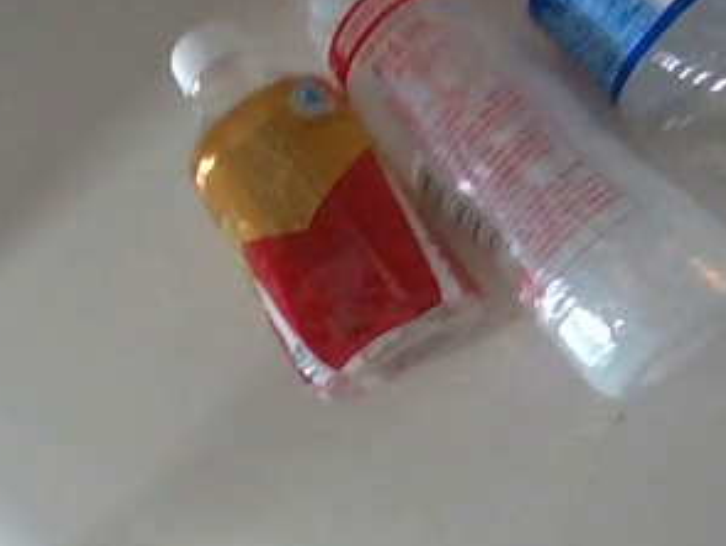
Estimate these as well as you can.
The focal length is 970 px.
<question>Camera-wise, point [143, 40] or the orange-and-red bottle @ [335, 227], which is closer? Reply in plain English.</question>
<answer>In the comparison between point [143, 40] and the orange-and-red bottle @ [335, 227], the closer to the camera is the orange-and-red bottle @ [335, 227].</answer>
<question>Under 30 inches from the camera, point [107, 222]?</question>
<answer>yes</answer>
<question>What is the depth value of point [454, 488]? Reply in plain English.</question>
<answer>In camera coordinates, point [454, 488] has a depth of 12.8 inches.</answer>
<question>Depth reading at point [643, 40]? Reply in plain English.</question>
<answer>The distance between the camera and point [643, 40] comes out to 10.6 inches.</answer>
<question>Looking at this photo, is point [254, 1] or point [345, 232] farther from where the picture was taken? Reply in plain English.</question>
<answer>Of point [254, 1] and point [345, 232], the one with the larger depth is point [254, 1].</answer>
